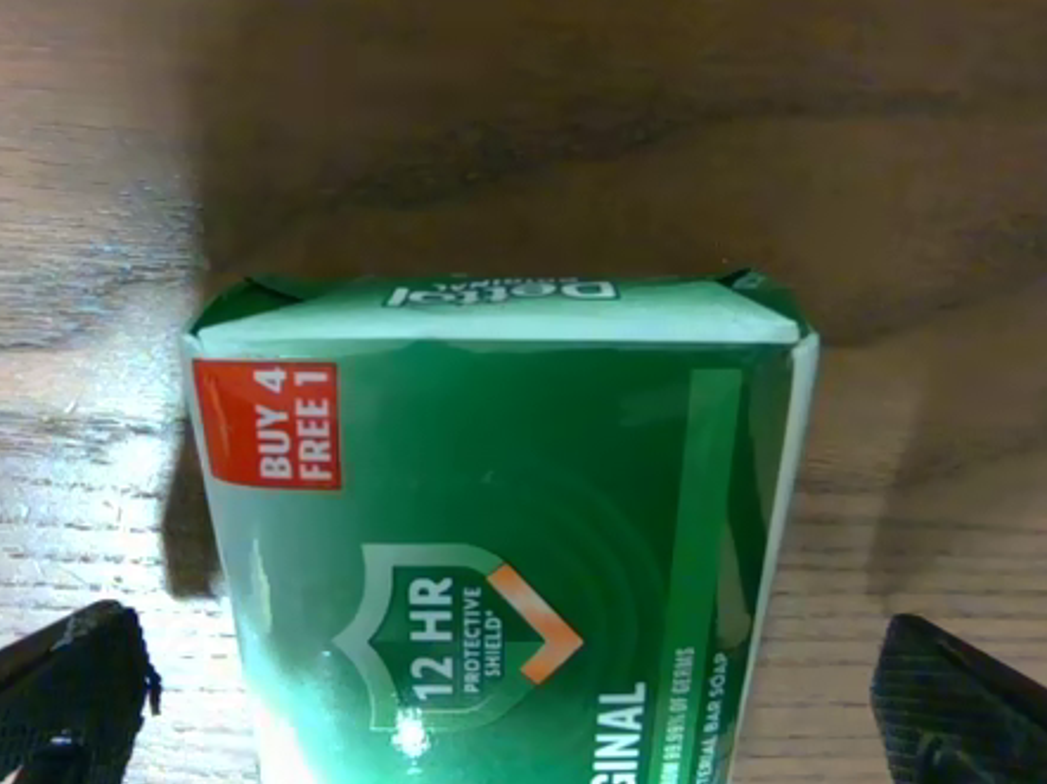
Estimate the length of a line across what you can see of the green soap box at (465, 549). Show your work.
True span ≈ 5.2 cm
Edges: (219, 553), (778, 545)
Span in pixels = √((778 - 219)² + (553 - 545)²) = 559 px
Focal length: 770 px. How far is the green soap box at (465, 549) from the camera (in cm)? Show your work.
Distance from the camera = focal length · true span / span in pixels = 770 · 5.2 / 559 = 7.2 cm
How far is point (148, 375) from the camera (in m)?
0.092
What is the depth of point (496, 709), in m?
0.076
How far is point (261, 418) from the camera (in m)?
0.065
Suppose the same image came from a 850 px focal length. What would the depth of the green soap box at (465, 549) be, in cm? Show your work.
Distance from the camera = focal length · true span / span in pixels = 850 · 5.2 / 559 = 7.9 cm
